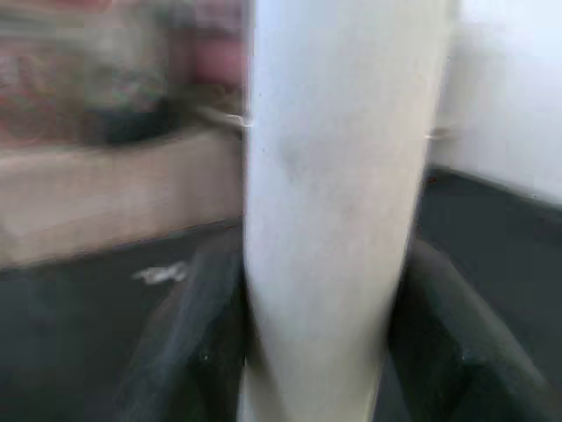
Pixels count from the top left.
sensor-to-spot at pixel x=327, y=336 distance ... 70 millimetres
camera depth of the leg near x=329, y=201 ... 60 millimetres
how much farther the spot at pixel x=149, y=78 is than the spot at pixel x=347, y=358 ... 757 millimetres
the spot at pixel x=409, y=209 distance to camera ... 66 millimetres
the spot at pixel x=446, y=272 camera distance ... 70 millimetres
depth of the spot at pixel x=303, y=253 ... 64 millimetres
sensor-to-spot at pixel x=287, y=326 distance ... 70 millimetres
